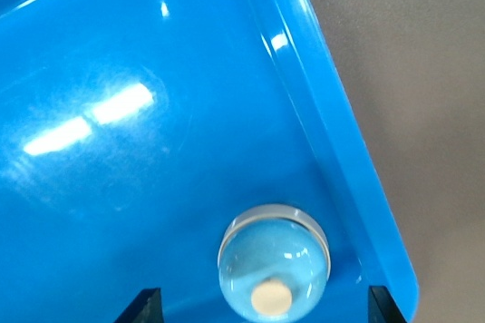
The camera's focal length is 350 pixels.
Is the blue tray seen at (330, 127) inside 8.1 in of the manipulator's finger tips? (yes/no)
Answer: Yes.
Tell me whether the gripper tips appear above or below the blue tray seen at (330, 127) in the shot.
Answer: Below.
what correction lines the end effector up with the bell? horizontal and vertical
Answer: 0.2 in right and 0.4 in up.
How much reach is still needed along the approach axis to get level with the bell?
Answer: 0.5 in.
